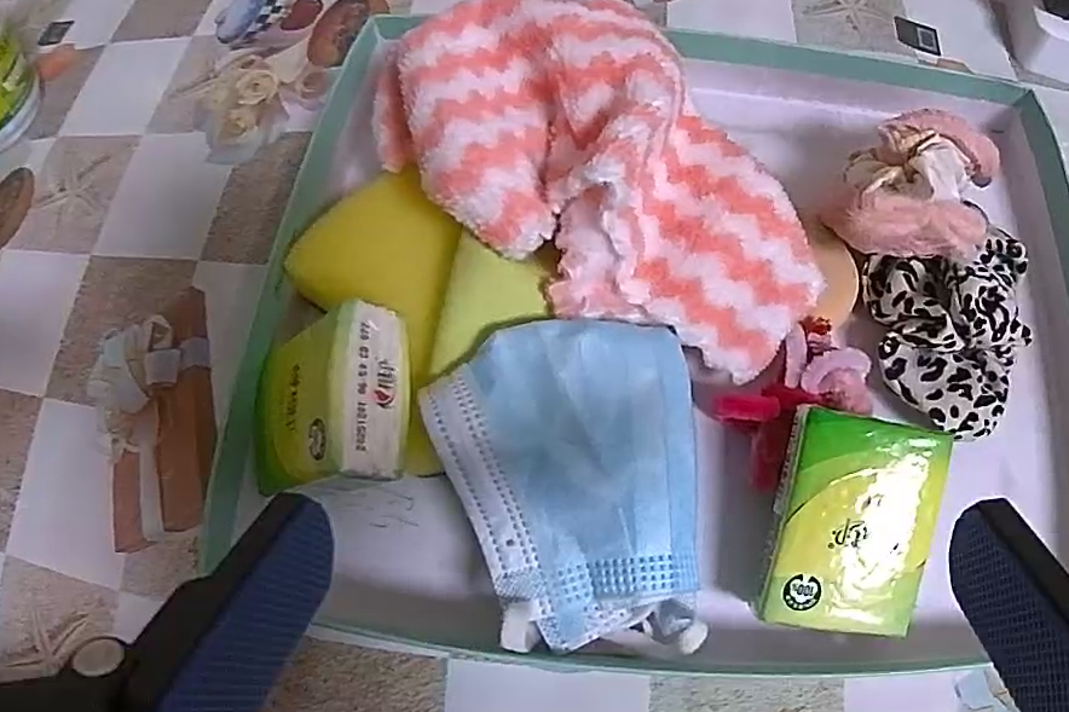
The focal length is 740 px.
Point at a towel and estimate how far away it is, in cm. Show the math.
Position in the image: (543, 115)
Edge pixels: (433, 20), (788, 329)
Size in pixels = √((788 - 433)² + (329 - 20)²) = 471 px
Physical size ≈ 15.2 cm
Distance from the camera = focal length · physical size / size in pixels = 740 · 15.2 / 471 = 23.9 cm
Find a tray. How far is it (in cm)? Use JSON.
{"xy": [409, 579], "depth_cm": 21.0}
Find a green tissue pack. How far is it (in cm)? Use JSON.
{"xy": [859, 497], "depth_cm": 19.5}
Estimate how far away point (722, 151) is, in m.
0.24
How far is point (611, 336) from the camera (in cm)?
20.8
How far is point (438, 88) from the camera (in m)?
0.22
